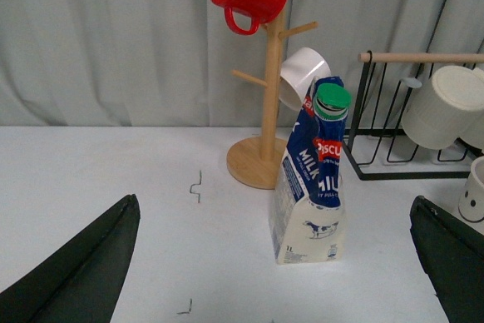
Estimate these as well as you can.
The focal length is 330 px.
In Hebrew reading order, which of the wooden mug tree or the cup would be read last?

the wooden mug tree

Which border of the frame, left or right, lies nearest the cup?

right

